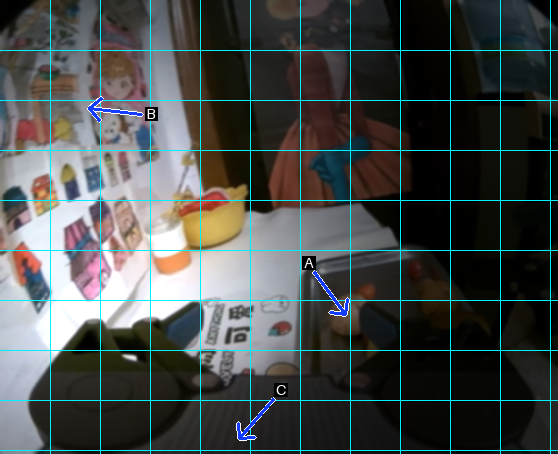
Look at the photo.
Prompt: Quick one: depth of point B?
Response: 0.316 m

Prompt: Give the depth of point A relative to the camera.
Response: 0.269 m

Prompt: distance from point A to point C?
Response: 0.246 m

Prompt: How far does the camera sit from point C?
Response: 0.039 m

